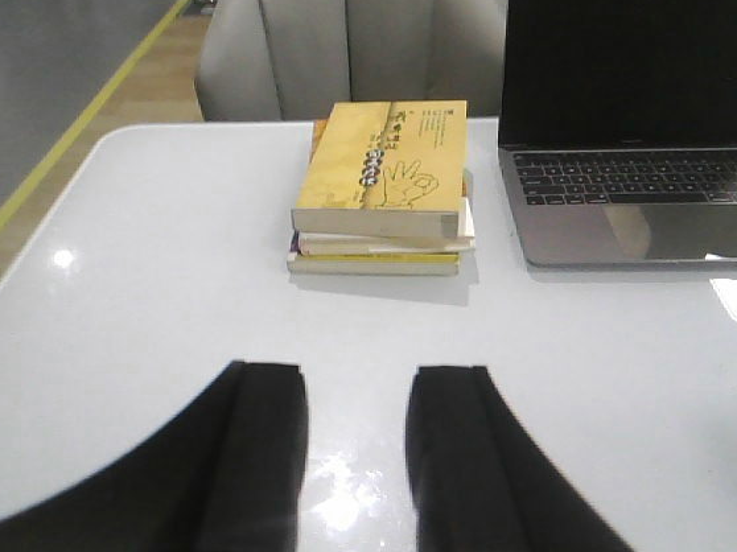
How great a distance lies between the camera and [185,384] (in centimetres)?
48.7

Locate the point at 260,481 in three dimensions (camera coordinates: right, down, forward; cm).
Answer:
(-1.4, 2.6, 8.4)

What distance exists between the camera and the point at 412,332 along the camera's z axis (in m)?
0.52

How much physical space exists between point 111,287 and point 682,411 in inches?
18.36

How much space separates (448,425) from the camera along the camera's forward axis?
96mm

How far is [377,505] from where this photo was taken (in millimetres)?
411

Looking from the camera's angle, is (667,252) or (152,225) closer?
(667,252)

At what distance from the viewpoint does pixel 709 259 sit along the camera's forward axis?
0.57 meters

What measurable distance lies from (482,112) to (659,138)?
32.4cm

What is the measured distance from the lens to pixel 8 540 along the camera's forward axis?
0.207 ft

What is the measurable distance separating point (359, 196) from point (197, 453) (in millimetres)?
486

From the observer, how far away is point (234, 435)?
3.68 inches

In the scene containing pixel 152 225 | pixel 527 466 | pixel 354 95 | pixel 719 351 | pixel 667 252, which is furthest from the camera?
pixel 354 95

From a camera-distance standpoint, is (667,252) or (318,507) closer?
(318,507)

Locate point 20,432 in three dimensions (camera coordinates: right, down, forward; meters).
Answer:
(-0.244, 0.110, 0.458)

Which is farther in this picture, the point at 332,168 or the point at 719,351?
the point at 332,168

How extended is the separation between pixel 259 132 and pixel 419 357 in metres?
0.40

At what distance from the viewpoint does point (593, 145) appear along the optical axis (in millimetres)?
721

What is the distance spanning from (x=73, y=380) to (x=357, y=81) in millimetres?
732

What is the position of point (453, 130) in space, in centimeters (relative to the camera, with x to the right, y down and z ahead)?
(8.4, -14.4, 63.8)

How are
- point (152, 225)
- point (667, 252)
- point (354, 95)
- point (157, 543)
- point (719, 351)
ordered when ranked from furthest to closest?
1. point (354, 95)
2. point (152, 225)
3. point (667, 252)
4. point (719, 351)
5. point (157, 543)

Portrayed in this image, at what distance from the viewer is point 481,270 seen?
1.905 ft

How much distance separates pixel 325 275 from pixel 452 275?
4.44 inches
